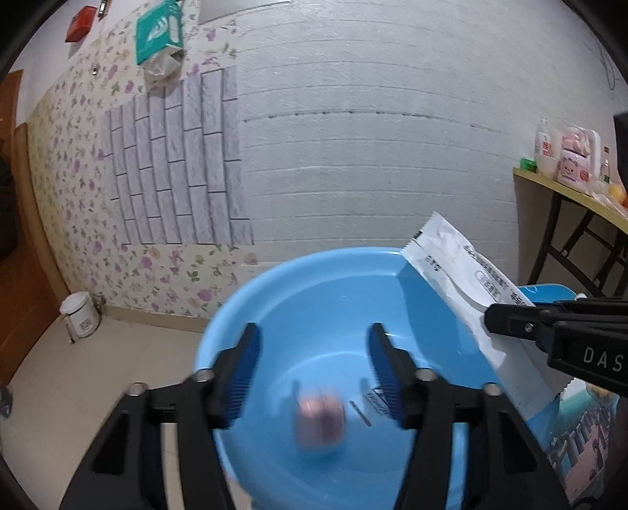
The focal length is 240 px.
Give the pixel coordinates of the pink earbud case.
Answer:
(320, 424)

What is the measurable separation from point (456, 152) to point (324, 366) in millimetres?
707

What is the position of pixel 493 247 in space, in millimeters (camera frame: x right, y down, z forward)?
(672, -68, 714)

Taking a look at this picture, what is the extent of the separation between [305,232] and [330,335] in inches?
21.26

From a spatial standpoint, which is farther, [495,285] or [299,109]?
[299,109]

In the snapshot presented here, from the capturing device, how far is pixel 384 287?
10.04 inches

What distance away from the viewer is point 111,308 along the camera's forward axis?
1.05 m

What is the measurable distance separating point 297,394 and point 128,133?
99.0 cm

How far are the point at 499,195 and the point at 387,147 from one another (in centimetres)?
43.6

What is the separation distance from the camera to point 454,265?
0.533 feet

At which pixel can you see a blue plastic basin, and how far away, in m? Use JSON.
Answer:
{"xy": [314, 290], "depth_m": 0.245}

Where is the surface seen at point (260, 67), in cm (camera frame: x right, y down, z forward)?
(-15.1, -56.6, 50.4)

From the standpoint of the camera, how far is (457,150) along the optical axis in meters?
0.57

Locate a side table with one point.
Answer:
[569, 196]

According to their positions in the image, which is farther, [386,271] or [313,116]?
[313,116]

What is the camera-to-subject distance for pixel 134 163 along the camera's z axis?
0.66 metres

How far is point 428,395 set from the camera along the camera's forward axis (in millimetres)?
66

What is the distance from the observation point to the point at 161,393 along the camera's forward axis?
0.210ft

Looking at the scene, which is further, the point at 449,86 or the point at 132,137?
the point at 132,137

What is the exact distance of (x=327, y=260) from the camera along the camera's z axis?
0.821 feet
